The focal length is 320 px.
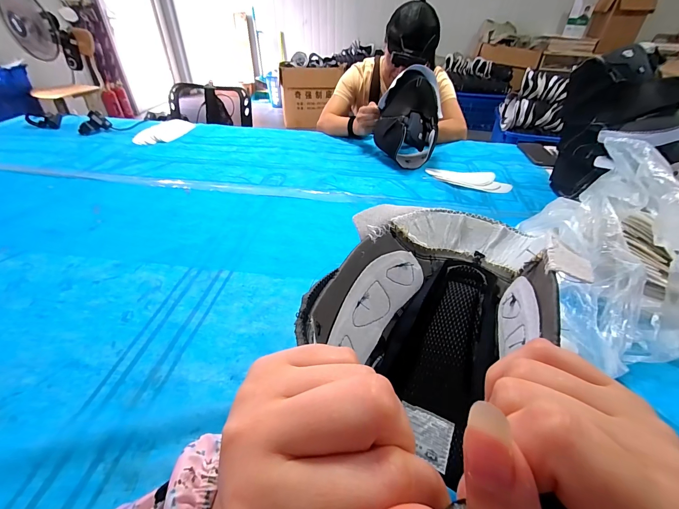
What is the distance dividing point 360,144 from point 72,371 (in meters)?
0.92

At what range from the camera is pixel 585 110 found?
26.77 inches

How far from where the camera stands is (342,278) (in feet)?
0.75

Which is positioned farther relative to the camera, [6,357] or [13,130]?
[13,130]

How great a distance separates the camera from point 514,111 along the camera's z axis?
6.742 feet

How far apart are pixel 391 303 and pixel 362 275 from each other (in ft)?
0.14

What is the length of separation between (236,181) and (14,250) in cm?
45.8

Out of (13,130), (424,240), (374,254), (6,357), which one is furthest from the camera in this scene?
(13,130)

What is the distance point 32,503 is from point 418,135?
3.080 feet

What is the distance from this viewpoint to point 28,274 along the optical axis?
56.8 cm

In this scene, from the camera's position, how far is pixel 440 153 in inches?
39.74

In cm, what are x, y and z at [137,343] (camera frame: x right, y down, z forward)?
(-28.5, 12.6, 45.0)

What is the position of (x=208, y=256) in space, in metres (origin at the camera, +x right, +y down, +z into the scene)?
(-0.245, 0.003, 0.594)

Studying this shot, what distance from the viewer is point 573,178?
73.1cm

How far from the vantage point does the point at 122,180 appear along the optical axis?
33.43 inches

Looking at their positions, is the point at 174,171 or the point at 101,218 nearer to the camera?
the point at 101,218

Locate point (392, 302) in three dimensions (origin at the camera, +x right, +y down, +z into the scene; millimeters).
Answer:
(45, 40, 269)

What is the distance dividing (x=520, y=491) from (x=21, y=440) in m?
0.50

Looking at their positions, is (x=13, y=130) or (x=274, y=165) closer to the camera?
(x=274, y=165)

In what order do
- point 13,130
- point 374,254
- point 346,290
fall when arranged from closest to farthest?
1. point 346,290
2. point 374,254
3. point 13,130

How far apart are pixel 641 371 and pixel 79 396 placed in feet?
2.34

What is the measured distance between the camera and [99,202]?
30.06 inches

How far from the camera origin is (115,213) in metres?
0.72
